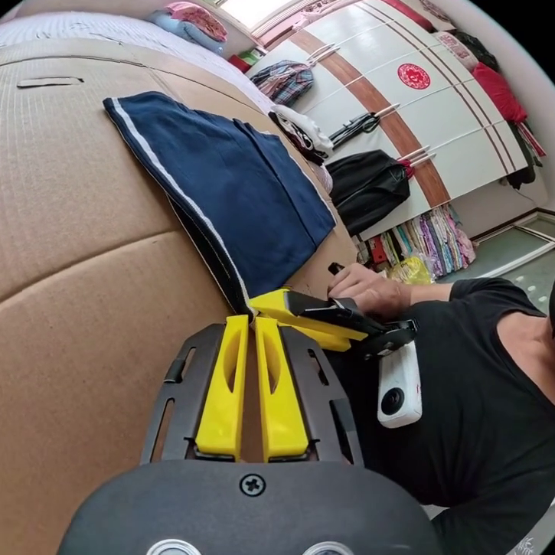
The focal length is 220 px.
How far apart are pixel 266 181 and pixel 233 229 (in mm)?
282

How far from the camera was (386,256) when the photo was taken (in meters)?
3.365

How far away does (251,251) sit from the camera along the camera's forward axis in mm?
388

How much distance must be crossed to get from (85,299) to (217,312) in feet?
0.564

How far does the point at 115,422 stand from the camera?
5.07 inches

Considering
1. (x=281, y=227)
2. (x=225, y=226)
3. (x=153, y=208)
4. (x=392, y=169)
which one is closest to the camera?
(x=153, y=208)

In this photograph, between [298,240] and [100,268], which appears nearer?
[100,268]

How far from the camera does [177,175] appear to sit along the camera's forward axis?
0.313m

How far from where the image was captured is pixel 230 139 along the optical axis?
52.4 centimetres

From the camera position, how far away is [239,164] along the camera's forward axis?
49.7 cm

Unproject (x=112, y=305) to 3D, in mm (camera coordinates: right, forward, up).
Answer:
(-168, 179, -22)

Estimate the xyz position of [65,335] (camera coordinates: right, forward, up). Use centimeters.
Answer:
(-19.0, 12.8, -4.3)

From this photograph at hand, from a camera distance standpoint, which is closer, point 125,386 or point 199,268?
point 125,386

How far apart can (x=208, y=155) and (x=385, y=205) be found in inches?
118.01

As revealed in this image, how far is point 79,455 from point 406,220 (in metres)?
3.636

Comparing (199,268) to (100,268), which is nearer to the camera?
(100,268)

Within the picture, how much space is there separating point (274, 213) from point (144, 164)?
1.068ft

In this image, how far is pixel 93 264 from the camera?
17.8 cm

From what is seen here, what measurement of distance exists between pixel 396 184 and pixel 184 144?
305.0 centimetres

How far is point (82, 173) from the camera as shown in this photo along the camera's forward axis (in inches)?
7.87

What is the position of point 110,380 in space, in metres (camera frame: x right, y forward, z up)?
(-0.155, 0.145, -0.090)

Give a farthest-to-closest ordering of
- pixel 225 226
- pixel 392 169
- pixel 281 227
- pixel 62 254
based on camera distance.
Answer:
pixel 392 169 > pixel 281 227 > pixel 225 226 > pixel 62 254

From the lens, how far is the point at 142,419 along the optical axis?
15.0 cm
